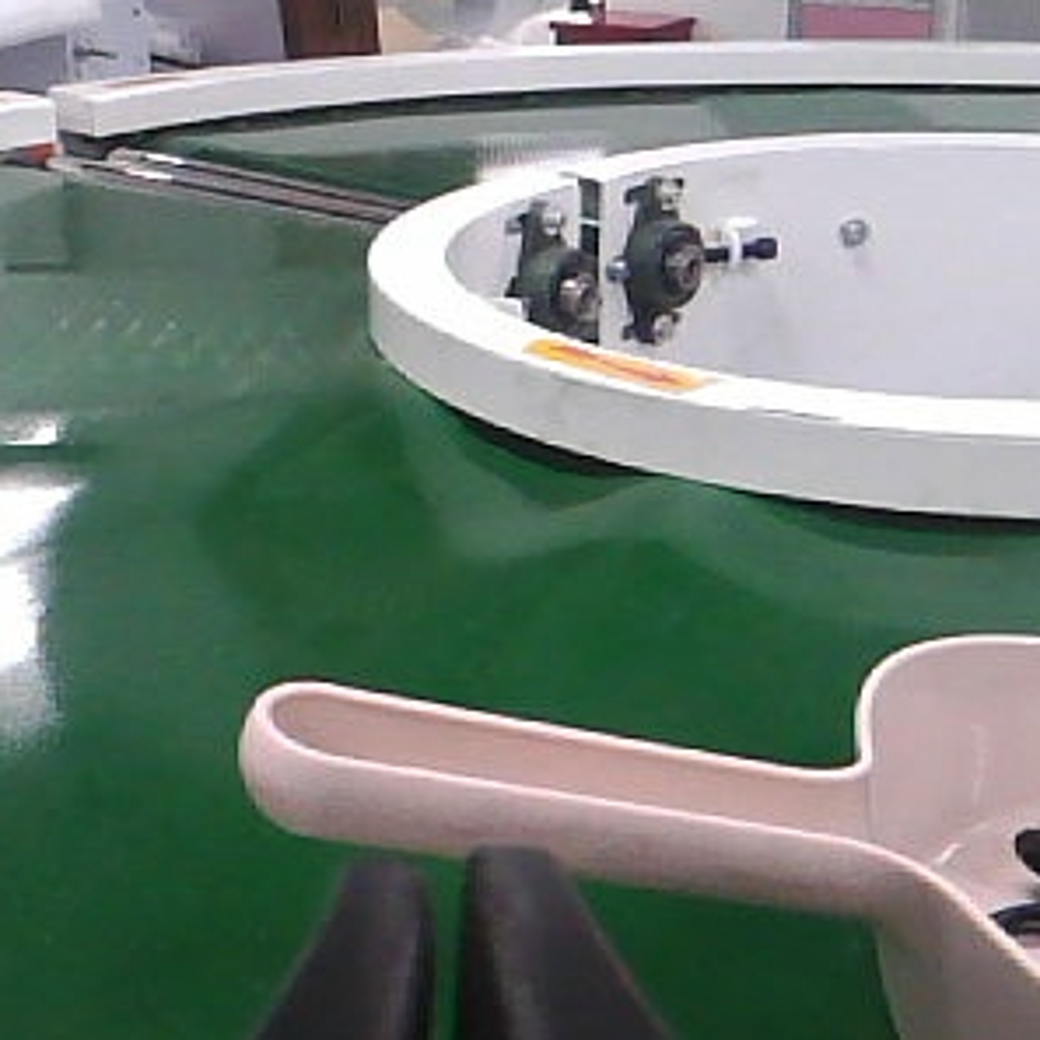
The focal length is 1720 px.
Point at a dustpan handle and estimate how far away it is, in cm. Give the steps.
Location: (365, 768)
Endpoints: (244, 747), (880, 849)
Size in pixels = sqrt((880 - 244)^2 + (849 - 747)^2) = 644 px
True size: about 11.6 cm
Depth = focal length * true size / size in pixels = 1720 * 11.6 / 644 = 31.0 cm
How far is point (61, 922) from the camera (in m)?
0.408
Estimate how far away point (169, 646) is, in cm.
54.4
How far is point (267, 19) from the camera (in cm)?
200.2
